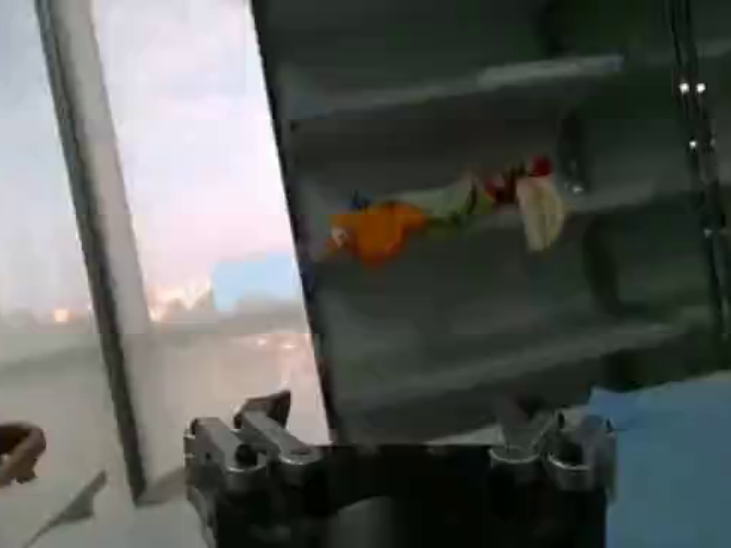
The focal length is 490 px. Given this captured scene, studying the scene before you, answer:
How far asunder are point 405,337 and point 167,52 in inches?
49.04

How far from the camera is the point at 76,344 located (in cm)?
167.3

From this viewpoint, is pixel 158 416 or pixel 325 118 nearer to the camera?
pixel 325 118

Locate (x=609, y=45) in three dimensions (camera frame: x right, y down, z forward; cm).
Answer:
(68.9, -64.5, 138.7)

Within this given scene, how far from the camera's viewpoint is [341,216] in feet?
3.74

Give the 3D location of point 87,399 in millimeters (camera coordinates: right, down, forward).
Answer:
(-963, 435, 1678)

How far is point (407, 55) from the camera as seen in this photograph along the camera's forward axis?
5.087 feet

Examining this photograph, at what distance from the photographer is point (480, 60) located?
1.57m

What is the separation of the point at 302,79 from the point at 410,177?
44.8 centimetres

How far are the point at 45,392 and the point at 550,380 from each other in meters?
1.69

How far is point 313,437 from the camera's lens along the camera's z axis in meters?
1.70

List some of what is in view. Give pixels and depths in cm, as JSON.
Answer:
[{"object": "blue cloth", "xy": [719, 463], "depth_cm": 43.0}]

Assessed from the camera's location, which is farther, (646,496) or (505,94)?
(505,94)

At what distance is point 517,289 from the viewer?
157.0cm

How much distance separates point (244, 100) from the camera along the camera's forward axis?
1680mm

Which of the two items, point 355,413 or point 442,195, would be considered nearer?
point 442,195

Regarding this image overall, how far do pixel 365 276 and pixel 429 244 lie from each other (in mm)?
222

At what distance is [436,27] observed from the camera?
1558 millimetres
